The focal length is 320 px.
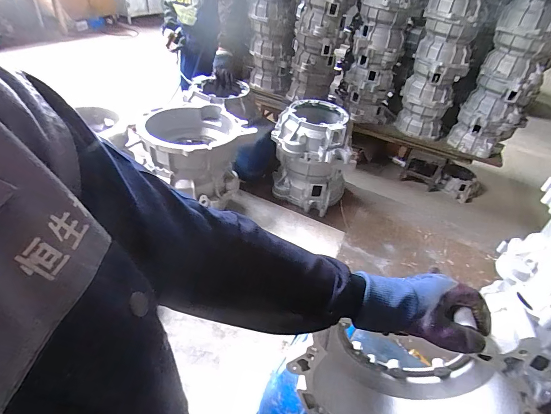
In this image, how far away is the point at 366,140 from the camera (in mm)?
2344

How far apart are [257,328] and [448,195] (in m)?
2.226

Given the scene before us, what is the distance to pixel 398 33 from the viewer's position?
1787 millimetres

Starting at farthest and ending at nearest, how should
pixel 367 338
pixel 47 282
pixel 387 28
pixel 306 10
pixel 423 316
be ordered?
pixel 306 10 > pixel 387 28 > pixel 367 338 > pixel 423 316 > pixel 47 282

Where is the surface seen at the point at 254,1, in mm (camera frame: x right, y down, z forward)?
(-123, -1277, 1923)

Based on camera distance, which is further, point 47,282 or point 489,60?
point 489,60

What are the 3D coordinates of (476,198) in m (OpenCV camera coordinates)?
(1.521, -0.064, 2.292)

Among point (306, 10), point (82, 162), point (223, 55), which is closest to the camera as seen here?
point (82, 162)

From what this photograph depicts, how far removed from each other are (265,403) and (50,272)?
592mm

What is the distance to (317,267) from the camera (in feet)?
1.243

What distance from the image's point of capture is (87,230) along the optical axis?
0.195m

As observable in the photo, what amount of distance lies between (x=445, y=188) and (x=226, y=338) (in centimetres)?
193.8

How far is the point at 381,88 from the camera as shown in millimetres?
2009

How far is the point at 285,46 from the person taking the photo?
2.194 m

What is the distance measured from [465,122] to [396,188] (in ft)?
2.135

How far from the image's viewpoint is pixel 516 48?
4.943 ft

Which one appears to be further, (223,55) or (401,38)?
(401,38)

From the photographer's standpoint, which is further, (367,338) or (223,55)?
(223,55)

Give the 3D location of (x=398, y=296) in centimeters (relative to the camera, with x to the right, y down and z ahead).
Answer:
(15.0, 10.7, 38.1)

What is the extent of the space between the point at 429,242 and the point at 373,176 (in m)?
1.199

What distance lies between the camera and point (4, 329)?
0.525 ft

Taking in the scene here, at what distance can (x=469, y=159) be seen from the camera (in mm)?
1952

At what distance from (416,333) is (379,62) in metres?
1.896
